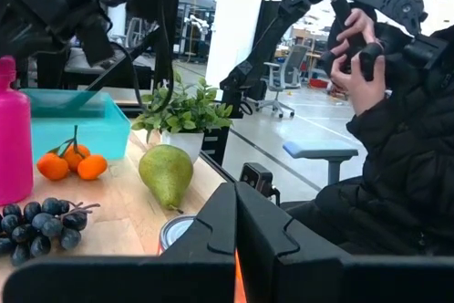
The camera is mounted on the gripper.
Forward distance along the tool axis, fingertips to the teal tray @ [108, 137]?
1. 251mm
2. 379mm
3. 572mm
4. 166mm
2.
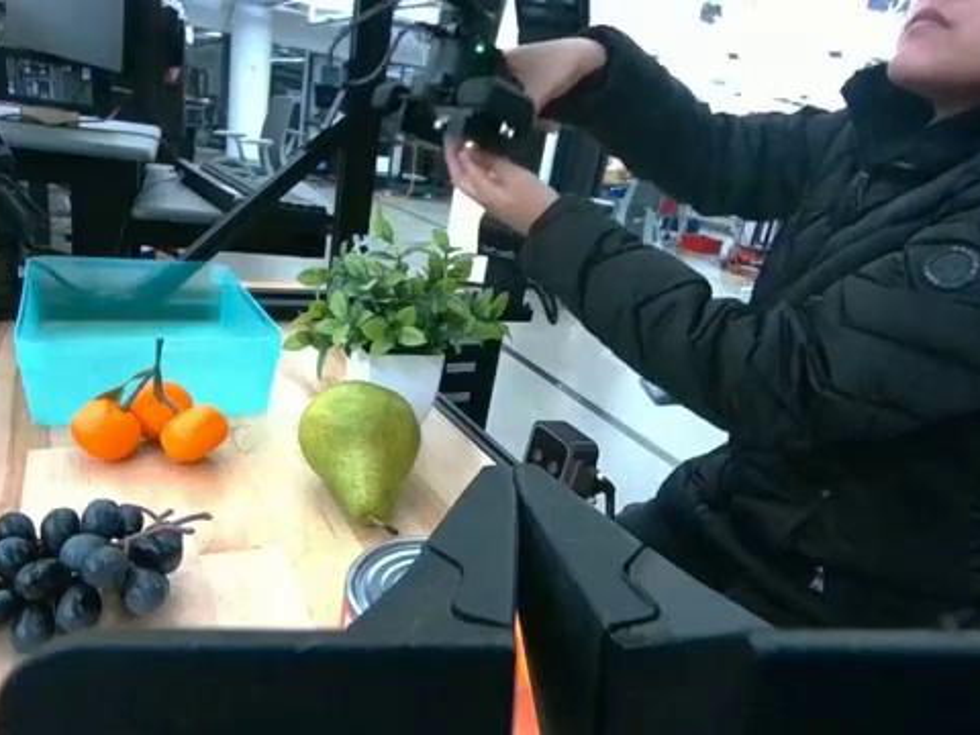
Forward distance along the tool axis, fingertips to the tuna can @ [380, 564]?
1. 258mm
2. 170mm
2.
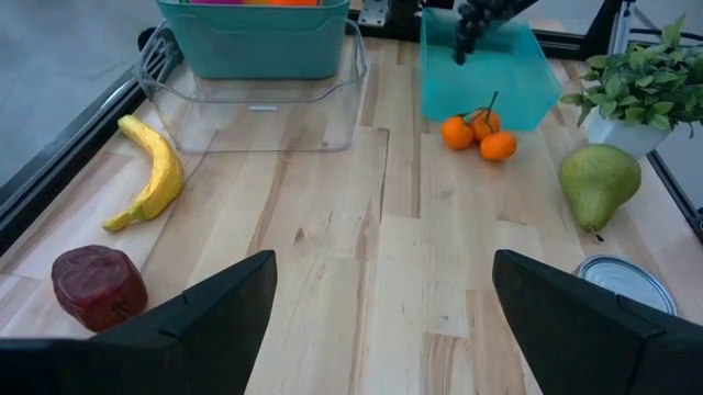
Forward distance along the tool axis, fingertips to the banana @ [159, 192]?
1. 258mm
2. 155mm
1.
